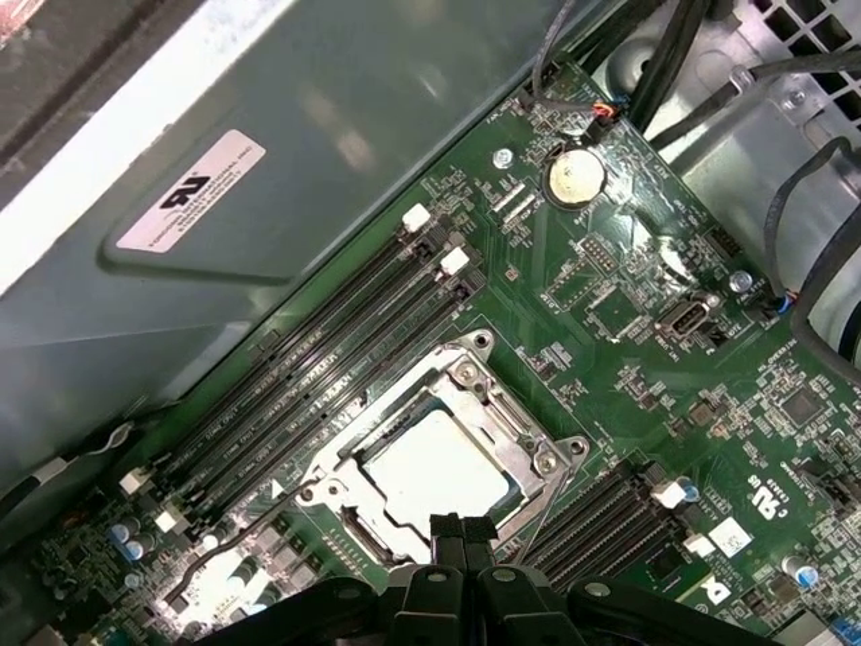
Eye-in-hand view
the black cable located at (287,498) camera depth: 7.7 inches
